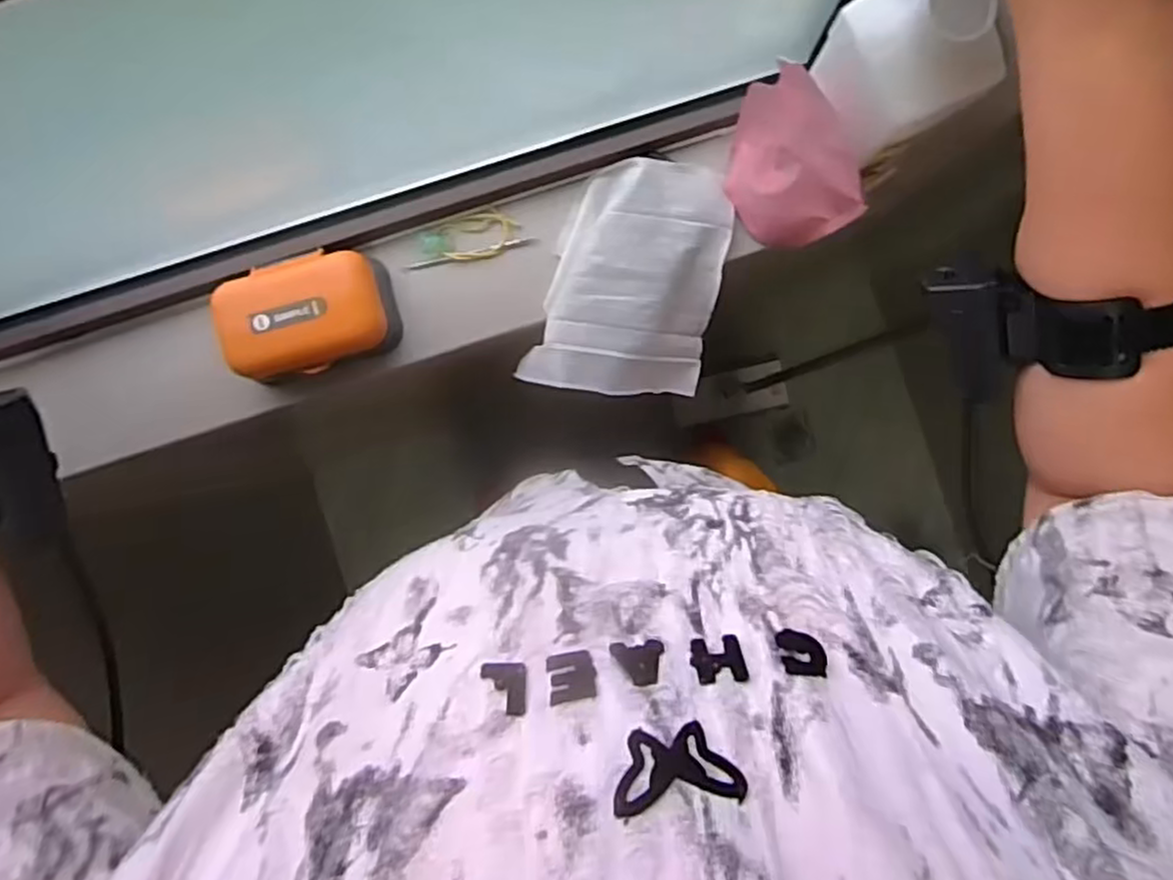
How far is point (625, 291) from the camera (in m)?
0.574
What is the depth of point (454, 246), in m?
0.580
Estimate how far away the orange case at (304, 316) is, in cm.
55.8
